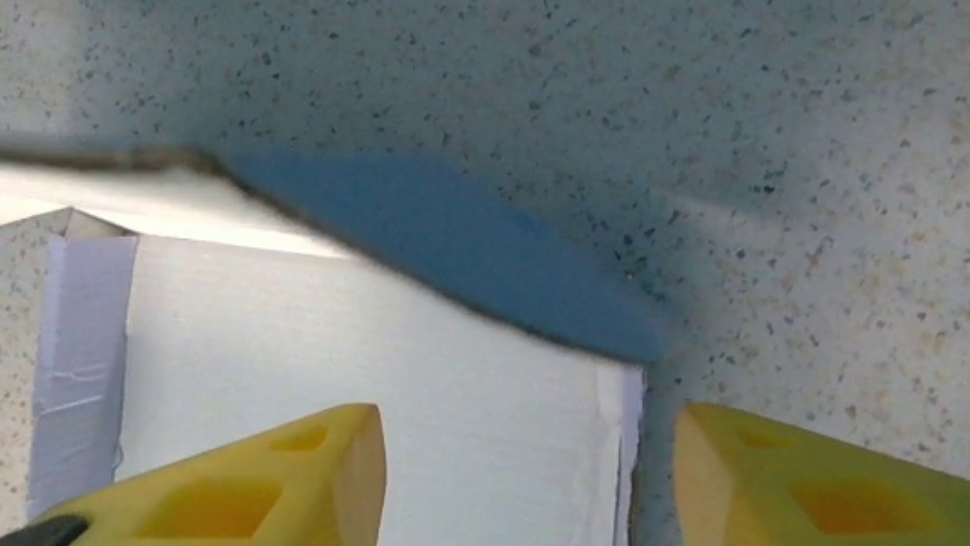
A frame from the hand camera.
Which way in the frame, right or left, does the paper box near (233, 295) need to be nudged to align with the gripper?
Right.
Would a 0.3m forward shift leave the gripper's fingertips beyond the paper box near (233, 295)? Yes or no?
Yes.
